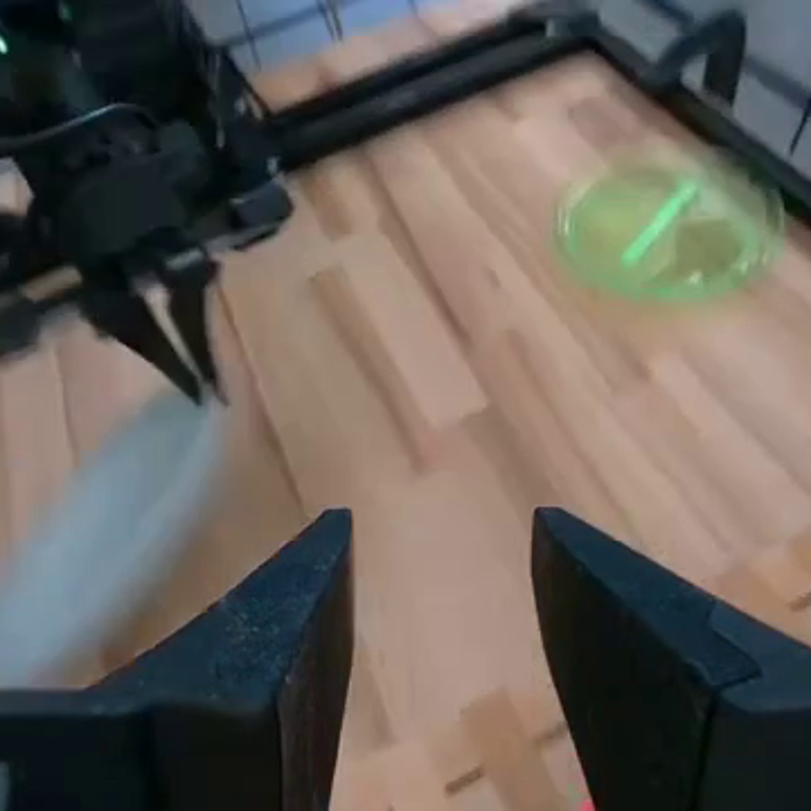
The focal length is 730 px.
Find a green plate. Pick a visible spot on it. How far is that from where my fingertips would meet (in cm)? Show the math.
Where the fingertips would meet: pixel (452, 536), depth ≈ 10.9 cm
Green plate: pixel (670, 228), depth ≈ 52.5 cm
Ahead = object depth − fingertip depth = 52.5 − 10.9 = 41.6 cm
Right of the fingertips ≈ 19.7 cm
Down from the fingertips ≈ -15.0 cm
Distance = √(ahead² + right² + down²) = √(41.6² + 19.7² + (-15.0)²) = 48.4 cm
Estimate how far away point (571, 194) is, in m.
0.565
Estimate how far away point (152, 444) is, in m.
0.409
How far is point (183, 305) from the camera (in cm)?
39.1
